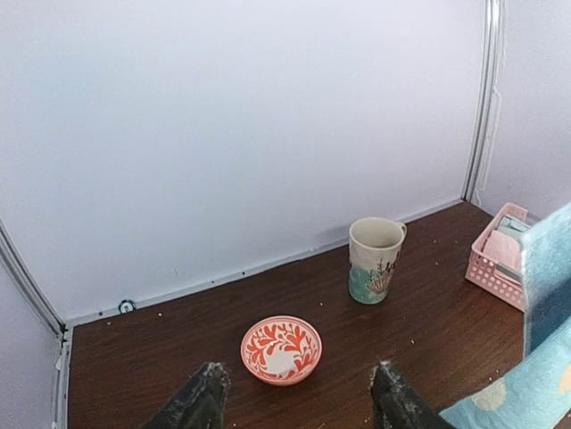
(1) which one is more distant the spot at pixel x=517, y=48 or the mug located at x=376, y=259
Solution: The spot at pixel x=517, y=48
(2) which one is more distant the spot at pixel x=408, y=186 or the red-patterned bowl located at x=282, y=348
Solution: The spot at pixel x=408, y=186
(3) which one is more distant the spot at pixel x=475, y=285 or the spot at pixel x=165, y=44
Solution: The spot at pixel x=475, y=285
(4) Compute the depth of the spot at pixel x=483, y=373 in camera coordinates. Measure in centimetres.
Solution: Around 37.6 centimeters
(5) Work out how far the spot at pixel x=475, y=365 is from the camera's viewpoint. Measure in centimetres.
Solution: Around 38.9 centimeters
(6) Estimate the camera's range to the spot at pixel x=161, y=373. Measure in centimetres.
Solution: Around 41.5 centimeters
